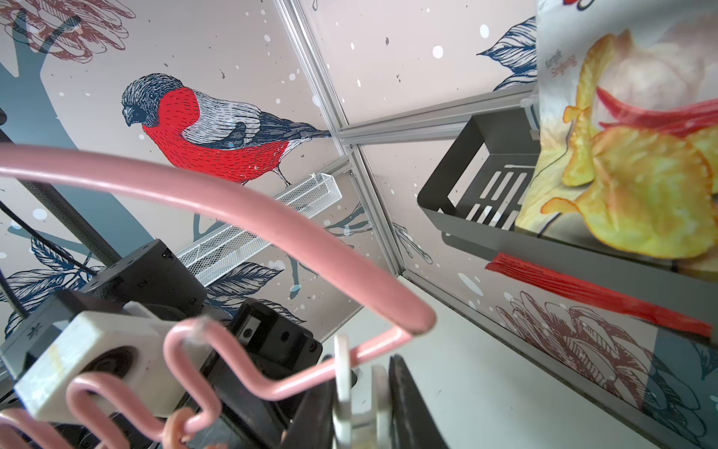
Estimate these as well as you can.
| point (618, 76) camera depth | 4.7 in |
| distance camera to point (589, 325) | 14.9 in |
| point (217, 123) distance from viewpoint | 20.8 in |
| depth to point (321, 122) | 24.6 in |
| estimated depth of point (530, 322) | 18.6 in |
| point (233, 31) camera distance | 20.0 in |
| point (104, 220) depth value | 18.7 in |
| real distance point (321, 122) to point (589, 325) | 24.8 in |
